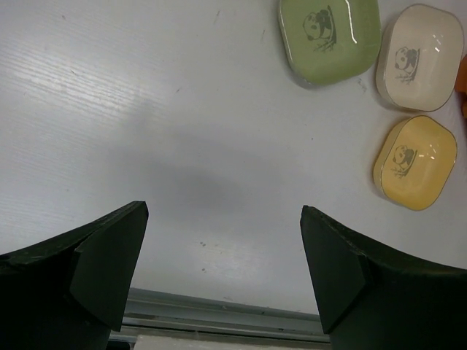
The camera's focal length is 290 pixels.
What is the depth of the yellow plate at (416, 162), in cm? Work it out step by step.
Real size: about 14.5 cm
Edges: (395, 202), (435, 121)
Size in the image = sqrt((435 - 395)^2 + (202 - 121)^2) = 90 px
Depth = focal length * real size / size in the image = 290 * 14.5 / 90 = 46.7 cm
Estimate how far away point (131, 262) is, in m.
0.130
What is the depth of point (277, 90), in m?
0.395
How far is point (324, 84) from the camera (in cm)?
39.5
